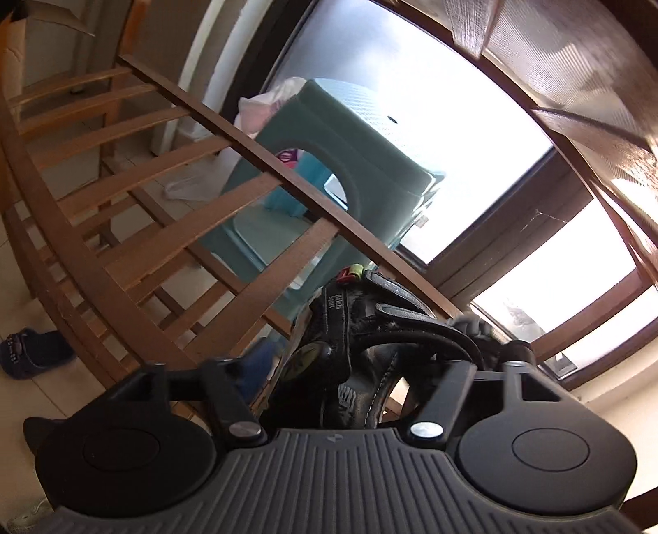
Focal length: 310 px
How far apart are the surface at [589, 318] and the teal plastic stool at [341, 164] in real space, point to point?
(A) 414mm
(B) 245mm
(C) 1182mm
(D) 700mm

(A)

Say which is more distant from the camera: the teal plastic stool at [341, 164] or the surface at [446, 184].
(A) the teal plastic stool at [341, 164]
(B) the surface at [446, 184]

(B)

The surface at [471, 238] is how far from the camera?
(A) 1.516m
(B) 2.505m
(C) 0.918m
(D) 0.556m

(C)

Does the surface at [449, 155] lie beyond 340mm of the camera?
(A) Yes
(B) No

(A)

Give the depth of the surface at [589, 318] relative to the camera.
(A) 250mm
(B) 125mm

(A)

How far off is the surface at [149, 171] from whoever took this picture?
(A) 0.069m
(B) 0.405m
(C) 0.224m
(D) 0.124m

(C)

